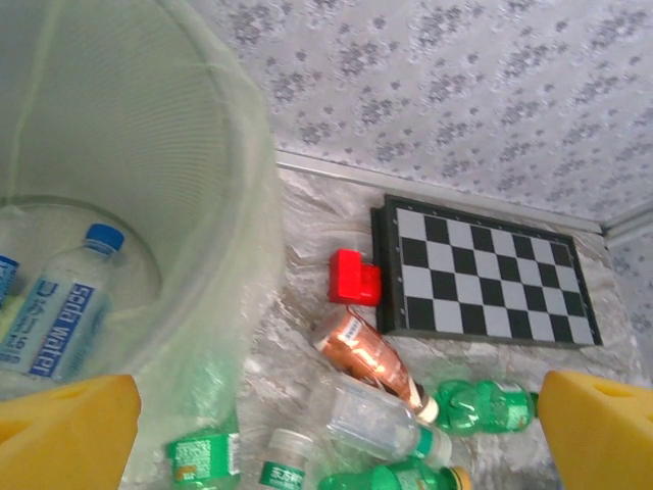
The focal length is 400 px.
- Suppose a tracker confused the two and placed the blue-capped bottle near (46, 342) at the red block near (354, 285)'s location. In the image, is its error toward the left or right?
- Right.
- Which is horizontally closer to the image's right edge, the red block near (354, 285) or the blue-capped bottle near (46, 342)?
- The red block.
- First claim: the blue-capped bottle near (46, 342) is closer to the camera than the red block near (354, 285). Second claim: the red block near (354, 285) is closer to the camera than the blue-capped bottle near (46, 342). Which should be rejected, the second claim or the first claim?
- The second claim.
